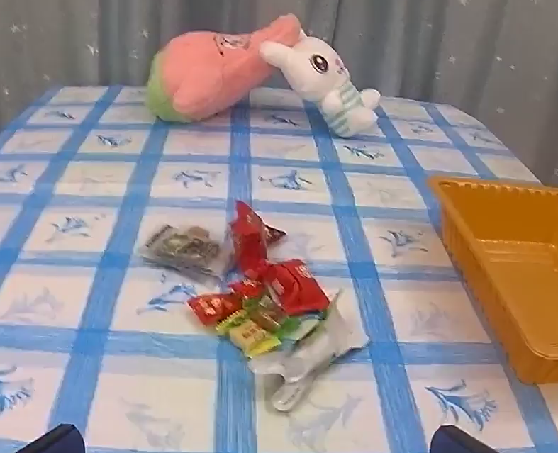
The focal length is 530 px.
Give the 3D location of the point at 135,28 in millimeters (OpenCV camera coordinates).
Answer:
(-264, -383, 934)

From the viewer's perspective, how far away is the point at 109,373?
0.371 m

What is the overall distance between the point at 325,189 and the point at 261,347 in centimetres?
28.3

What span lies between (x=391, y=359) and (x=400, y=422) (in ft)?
0.208

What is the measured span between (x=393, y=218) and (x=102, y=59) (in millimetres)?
667

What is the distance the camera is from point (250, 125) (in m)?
0.804

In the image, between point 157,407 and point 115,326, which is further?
point 115,326

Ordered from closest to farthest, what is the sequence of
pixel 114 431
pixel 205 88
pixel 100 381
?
pixel 114 431 < pixel 100 381 < pixel 205 88

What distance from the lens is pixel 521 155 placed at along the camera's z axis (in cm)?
110.8

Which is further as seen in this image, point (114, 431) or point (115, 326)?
point (115, 326)

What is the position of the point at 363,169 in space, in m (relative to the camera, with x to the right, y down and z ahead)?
(0.112, -0.078, 0.701)

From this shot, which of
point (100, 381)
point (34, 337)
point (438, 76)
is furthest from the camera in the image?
point (438, 76)

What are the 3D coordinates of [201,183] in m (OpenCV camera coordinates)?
(-0.091, -0.052, 0.626)

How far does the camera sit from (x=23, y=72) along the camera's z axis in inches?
37.57

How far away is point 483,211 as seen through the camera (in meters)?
0.572

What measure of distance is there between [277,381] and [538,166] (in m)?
1.025

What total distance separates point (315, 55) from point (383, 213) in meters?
0.266

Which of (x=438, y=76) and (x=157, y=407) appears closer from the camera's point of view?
(x=157, y=407)

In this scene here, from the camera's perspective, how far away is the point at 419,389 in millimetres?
386

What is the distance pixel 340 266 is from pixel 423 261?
0.092 m

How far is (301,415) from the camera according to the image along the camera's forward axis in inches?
14.03

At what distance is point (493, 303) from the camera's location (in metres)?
0.435

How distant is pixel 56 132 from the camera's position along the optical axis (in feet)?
2.397
